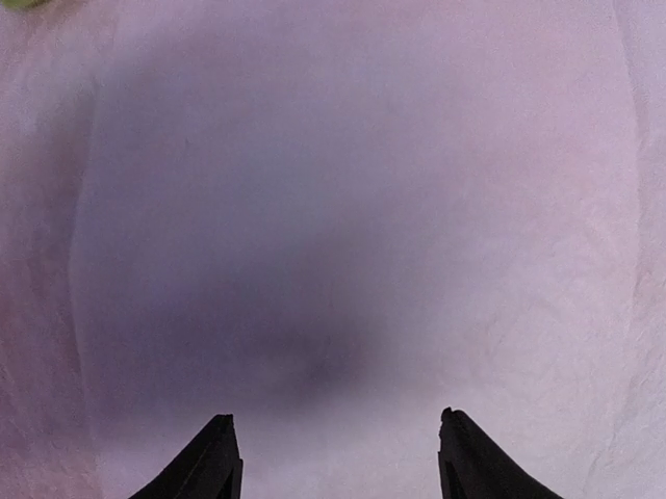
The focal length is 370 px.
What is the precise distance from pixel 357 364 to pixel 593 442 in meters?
0.123

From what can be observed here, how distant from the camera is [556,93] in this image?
12.9 cm

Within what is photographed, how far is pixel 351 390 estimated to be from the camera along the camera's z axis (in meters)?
0.135

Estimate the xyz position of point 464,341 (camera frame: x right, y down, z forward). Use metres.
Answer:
(0.050, 0.035, 0.132)

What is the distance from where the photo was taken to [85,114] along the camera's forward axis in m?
0.146

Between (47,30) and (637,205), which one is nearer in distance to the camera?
(637,205)

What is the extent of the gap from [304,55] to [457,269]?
0.106 metres

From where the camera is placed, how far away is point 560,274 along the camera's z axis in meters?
0.129

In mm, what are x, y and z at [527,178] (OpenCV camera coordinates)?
(76, -28, 130)

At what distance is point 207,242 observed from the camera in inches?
5.51

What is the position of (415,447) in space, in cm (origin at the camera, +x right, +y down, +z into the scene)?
(3.3, 8.1, 13.3)

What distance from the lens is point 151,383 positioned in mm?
142

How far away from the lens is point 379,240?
0.442 feet

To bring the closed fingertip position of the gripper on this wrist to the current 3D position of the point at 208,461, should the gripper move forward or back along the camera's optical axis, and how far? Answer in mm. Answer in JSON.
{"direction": "back", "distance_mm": 24}

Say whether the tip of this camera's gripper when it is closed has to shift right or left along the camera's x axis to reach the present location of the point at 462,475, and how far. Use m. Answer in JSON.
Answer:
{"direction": "right", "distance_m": 0.030}

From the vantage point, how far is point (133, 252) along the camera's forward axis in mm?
143

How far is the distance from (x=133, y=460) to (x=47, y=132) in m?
0.176

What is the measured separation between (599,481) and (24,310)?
0.316 meters

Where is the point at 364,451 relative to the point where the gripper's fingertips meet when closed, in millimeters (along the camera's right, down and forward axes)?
(11, 32, 40)

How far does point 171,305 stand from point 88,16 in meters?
0.174

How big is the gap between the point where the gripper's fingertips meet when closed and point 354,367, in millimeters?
42

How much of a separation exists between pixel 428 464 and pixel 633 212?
0.142m

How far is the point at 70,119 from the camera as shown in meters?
0.147
